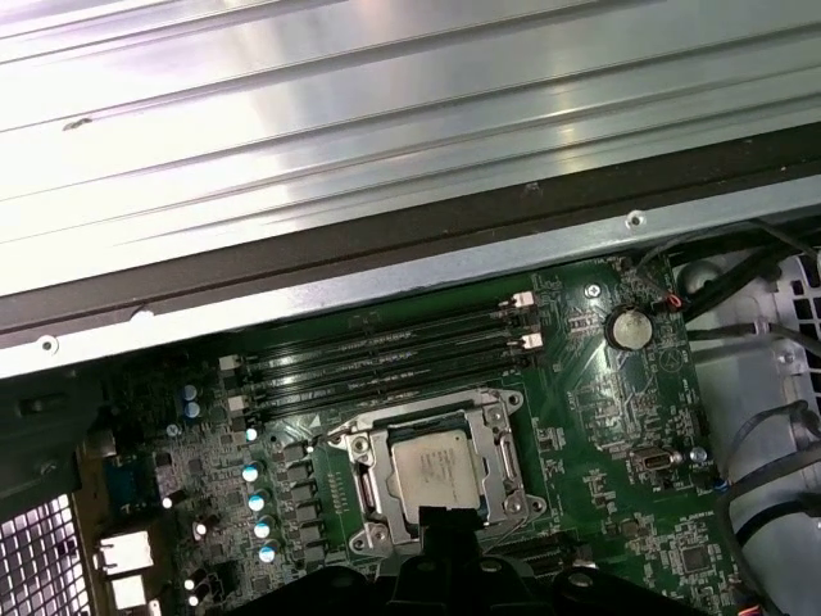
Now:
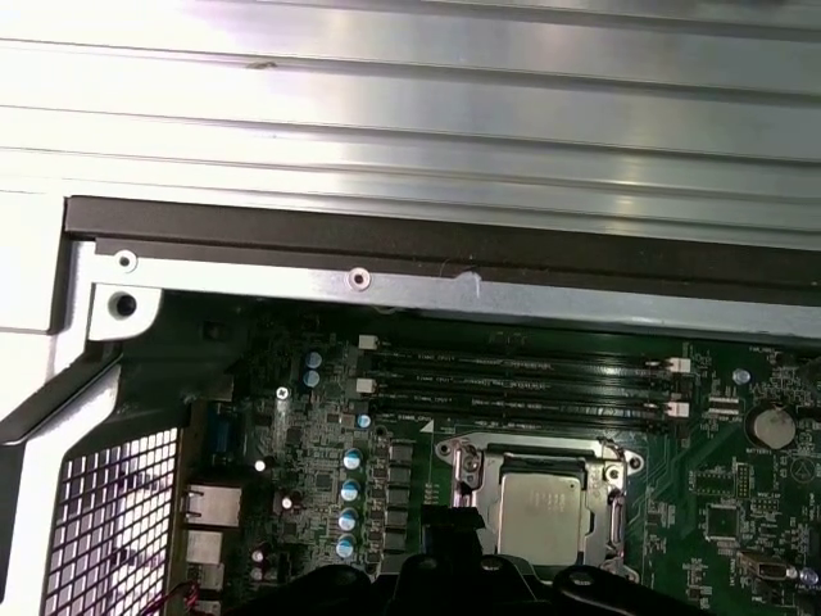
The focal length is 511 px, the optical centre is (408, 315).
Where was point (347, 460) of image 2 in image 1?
[245, 474]
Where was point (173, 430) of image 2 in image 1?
[62, 497]
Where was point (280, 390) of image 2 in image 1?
[170, 428]
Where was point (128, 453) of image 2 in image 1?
[0, 535]
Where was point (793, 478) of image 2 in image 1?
[664, 370]
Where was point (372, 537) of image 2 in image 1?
[293, 536]
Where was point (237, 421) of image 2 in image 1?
[141, 468]
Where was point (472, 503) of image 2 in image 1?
[371, 480]
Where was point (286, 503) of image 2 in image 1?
[201, 529]
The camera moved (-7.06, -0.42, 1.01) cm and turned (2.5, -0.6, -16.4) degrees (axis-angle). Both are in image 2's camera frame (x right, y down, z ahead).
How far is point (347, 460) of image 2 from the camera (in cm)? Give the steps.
Same point in image 1: (245, 474)
Lens distortion: small
Corrected for the turn = (245, 474) rotated by (-2.5, 0.6, 16.4) degrees = (207, 445)
Disparity in x = 207 - 347 = -140 px
Pixels from centre = 207 - 408 = -201 px
Depth = (focal length · move right - pixels from centre · move ahead) / disparity = (511 · (-7.06) - (-201) · 1.01) / (-140) = (-3607.66 - (-203.01)) / (-140) = -3404.65 / (-140) = 24.3 cm
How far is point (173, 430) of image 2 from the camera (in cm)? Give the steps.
Same point in image 1: (62, 497)
Lens distortion: small
Corrected for the turn = (62, 497) rotated by (-2.5, 0.6, 16.4) degrees = (25, 415)
Disparity in x = 25 - 173 = -148 px
Pixels from centre = 25 - 408 = -383 px
Depth = (focal length · move right - pixels from centre · move ahead) / disparity = (511 · (-7.06) - (-383) · 1.01) / (-148) = (-3607.66 - (-386.83)) / (-148) = -3220.83 / (-148) = 21.8 cm
